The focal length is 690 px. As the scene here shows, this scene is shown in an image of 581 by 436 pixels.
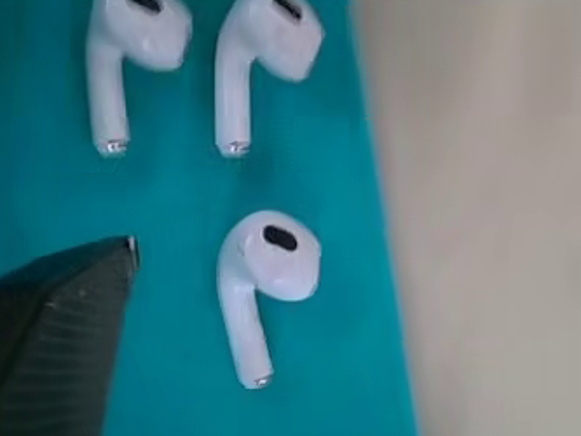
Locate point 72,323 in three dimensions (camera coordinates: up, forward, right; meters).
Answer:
(-0.012, 0.079, -0.024)

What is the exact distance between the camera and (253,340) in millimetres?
162

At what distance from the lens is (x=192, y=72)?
0.177m

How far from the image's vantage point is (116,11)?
0.160m

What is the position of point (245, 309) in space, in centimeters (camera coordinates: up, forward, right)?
(-2.1, 16.3, -1.0)

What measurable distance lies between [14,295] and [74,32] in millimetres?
119

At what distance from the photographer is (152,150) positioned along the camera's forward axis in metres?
0.176

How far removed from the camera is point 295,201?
174mm

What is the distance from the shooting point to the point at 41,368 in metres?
0.070

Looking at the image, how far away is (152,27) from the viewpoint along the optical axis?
162mm

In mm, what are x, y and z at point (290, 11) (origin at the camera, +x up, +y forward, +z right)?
(50, 163, 0)

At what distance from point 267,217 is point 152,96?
44mm

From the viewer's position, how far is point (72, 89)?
0.176 m

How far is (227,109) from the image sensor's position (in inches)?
6.65
